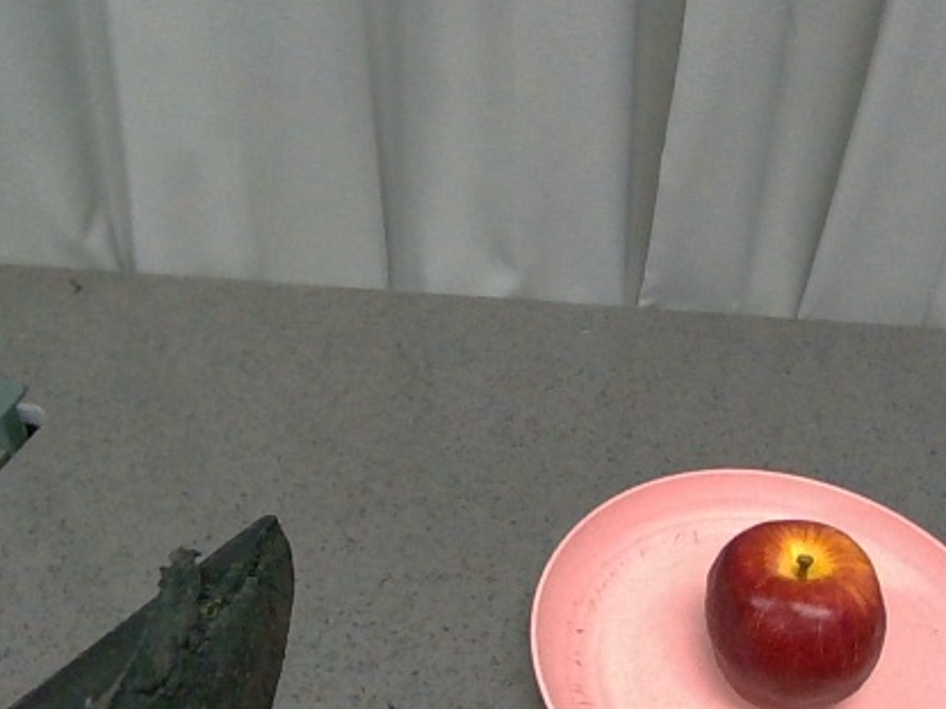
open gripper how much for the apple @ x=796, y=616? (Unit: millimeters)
around 74 mm
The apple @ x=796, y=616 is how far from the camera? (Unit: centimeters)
around 36.7 cm
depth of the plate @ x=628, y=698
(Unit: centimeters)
around 40.5 cm
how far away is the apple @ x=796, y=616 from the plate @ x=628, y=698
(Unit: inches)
around 3.5 in
